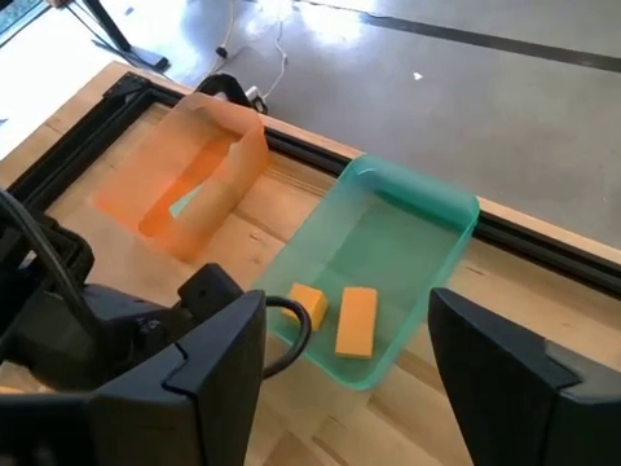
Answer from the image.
point column 106, row 38 camera distance (meters) = 2.62
Euclidean distance point column 274, row 285 to point column 611, row 148 (meters) = 1.57
spatial distance point column 403, row 316 to point column 544, row 137 (meters) = 1.47
point column 390, row 56–point column 348, row 360 distance (meters) = 1.92
closest to lens, point column 274, row 285 or point column 390, row 56 = point column 274, row 285
point column 544, row 137 depth (meters) = 1.55
farther of point column 611, row 148 and point column 348, row 360 = point column 611, row 148
estimated depth of point column 403, row 316 (meters) = 0.38
